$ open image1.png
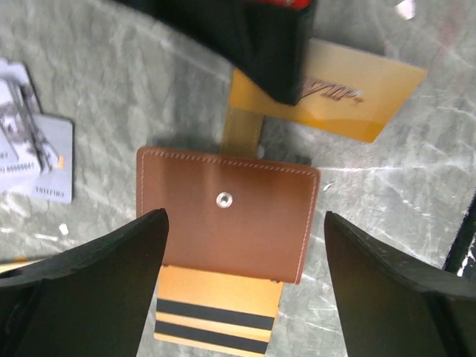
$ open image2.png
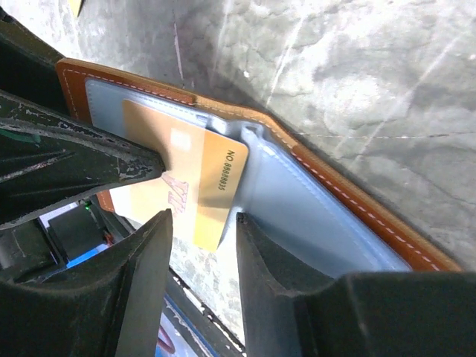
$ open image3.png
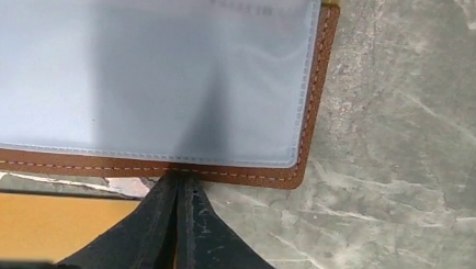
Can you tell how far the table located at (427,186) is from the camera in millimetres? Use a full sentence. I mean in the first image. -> The table located at (427,186) has a depth from the camera of 187 millimeters.
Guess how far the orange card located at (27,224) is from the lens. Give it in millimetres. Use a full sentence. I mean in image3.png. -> The orange card located at (27,224) appears at a camera distance of 159 millimeters.
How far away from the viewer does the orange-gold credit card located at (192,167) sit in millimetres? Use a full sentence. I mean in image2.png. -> The orange-gold credit card located at (192,167) appears at a camera distance of 133 millimeters.
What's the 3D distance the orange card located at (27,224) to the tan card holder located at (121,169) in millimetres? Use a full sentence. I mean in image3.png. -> The actual distance between the orange card located at (27,224) and the tan card holder located at (121,169) is close to 47 millimeters.
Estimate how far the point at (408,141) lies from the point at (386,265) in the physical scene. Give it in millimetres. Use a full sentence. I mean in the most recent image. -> The estimated distance from the point at (408,141) to the point at (386,265) is 53 millimeters.
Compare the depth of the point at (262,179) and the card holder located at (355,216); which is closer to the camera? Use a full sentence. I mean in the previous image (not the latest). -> In the depth comparison of the point at (262,179) and the card holder located at (355,216), the closer one is the card holder located at (355,216).
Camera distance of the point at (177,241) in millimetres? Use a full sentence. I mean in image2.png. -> Measured from the camera, the point at (177,241) is 255 millimeters away.
